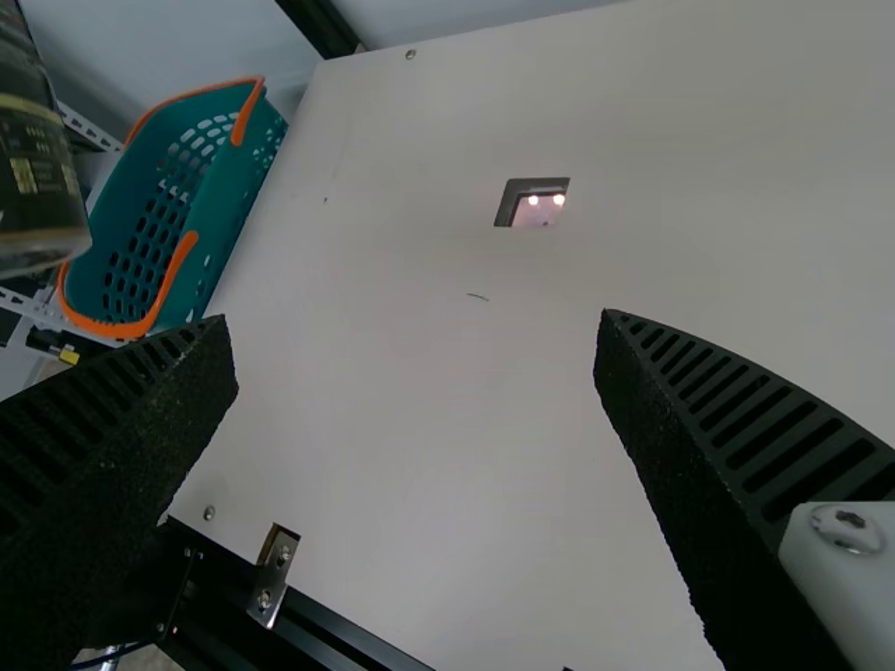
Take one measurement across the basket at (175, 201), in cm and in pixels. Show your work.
Physical span ≈ 39.4 cm
Edges: (109, 337), (237, 80)
Span in the image = √((237 − 109)² + (337 − 80)²) = 287 px
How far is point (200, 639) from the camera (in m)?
0.512
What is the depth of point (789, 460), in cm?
7.3
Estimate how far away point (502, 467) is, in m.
0.415
